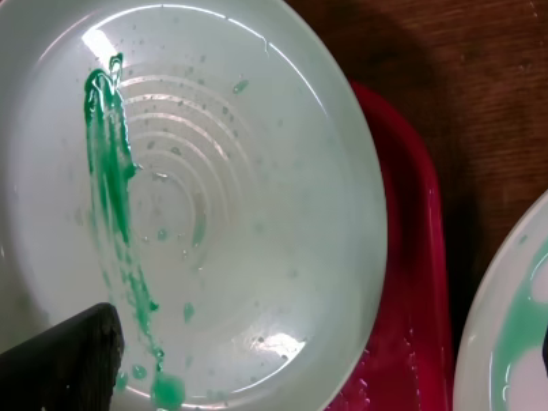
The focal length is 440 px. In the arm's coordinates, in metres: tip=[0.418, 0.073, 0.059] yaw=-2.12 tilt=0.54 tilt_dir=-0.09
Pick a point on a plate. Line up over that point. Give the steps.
Plate: pixel (161, 180)
Spot straight below the gripper: (366, 287)
Gap right in the image ≈ -0.082 m
Gap up in the image ≈ 0.033 m
Image right, in the arm's axes = (cos(yaw), sin(yaw)) = (cos(-2.12), sin(-2.12)) = (-0.522, -0.853)
Image up, in the arm's axes = (-sin(yaw), cos(yaw)) = (0.853, -0.522)
Move = gap right × image right + gap up × image up = -0.082 × (-0.522, -0.853) + 0.033 × (0.853, -0.522) = (0.071, 0.053) m
Goal = tip + move = (0.418, 0.073) + (0.071, 0.053) = (0.489, 0.126) m
Distance to move = √(0.071² + 0.053²) = 0.089 m
Lined up already (within 0.02 m)? 0.089 ≥ 0.02, so no
